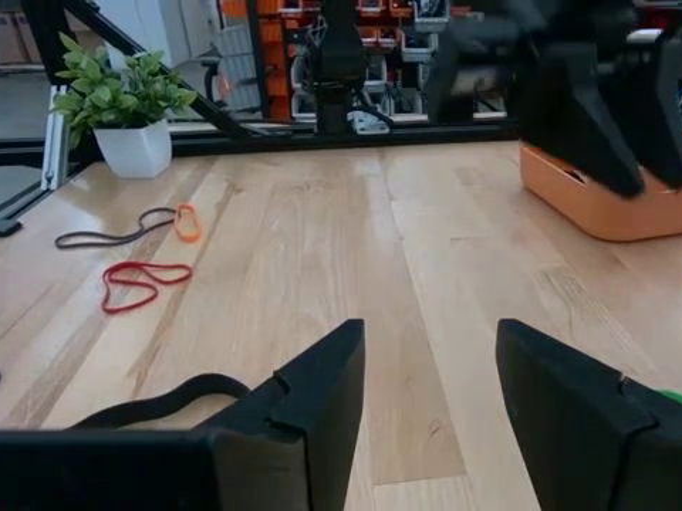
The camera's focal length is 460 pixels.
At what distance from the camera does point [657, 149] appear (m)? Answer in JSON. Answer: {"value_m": 0.227}
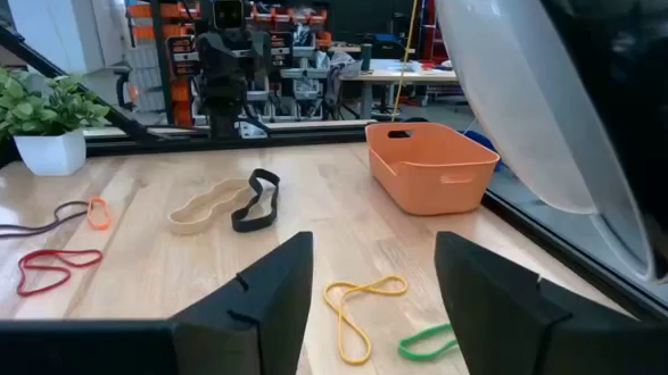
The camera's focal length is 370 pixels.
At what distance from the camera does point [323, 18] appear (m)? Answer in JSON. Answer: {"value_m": 2.184}
